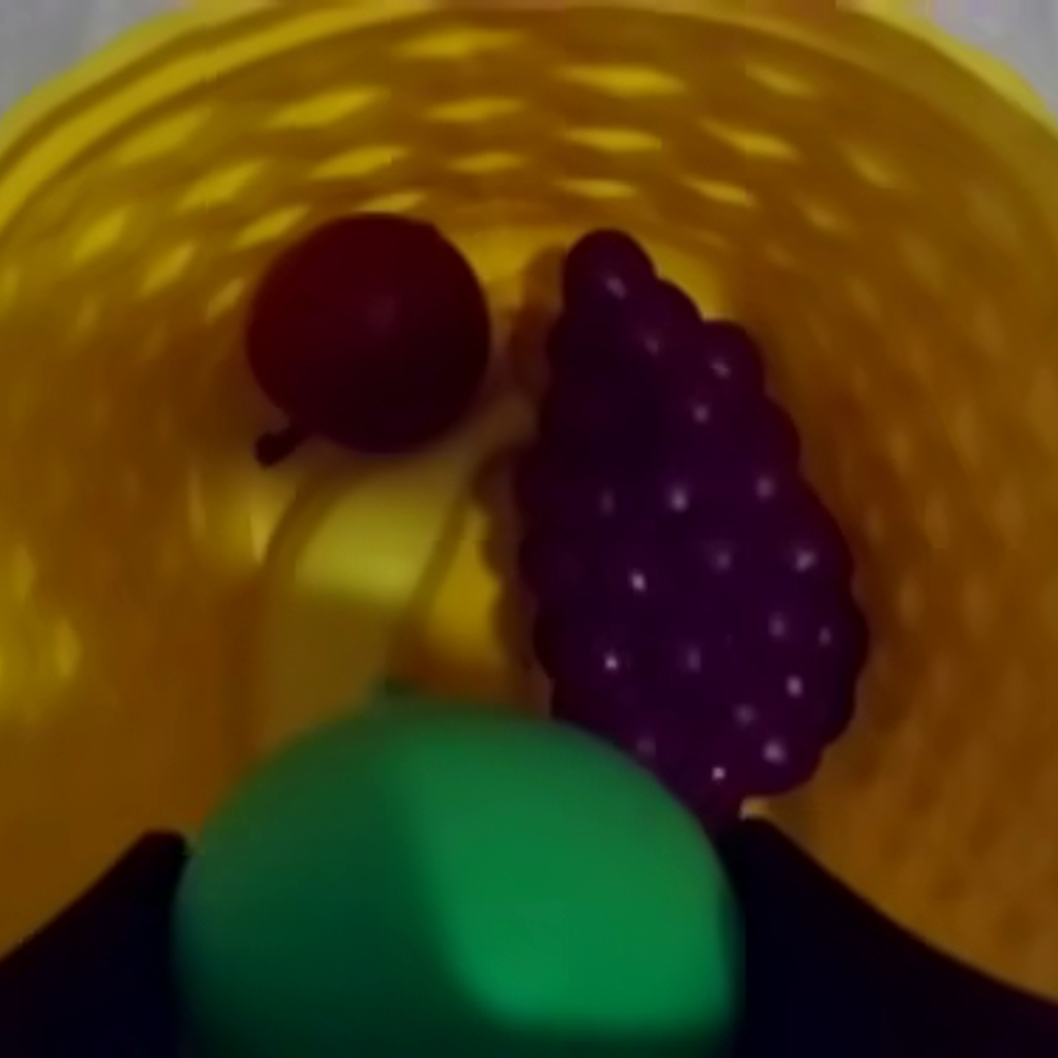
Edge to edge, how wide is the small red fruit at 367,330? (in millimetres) 51 millimetres
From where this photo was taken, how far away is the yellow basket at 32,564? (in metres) 0.196 metres
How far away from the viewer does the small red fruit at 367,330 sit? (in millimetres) 218 millimetres
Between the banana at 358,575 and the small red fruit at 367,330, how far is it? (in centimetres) 5.5 centimetres
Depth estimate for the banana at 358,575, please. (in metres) 0.239 metres
